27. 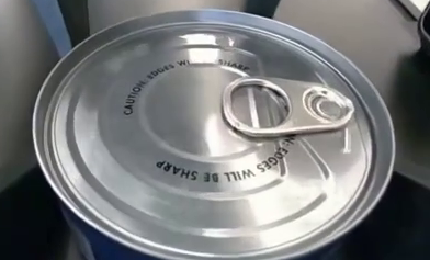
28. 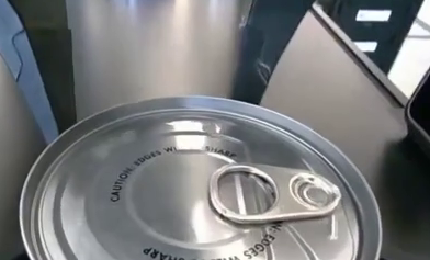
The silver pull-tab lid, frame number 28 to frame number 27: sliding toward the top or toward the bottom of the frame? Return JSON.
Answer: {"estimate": "toward the top"}
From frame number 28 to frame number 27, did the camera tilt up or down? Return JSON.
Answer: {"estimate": "down"}
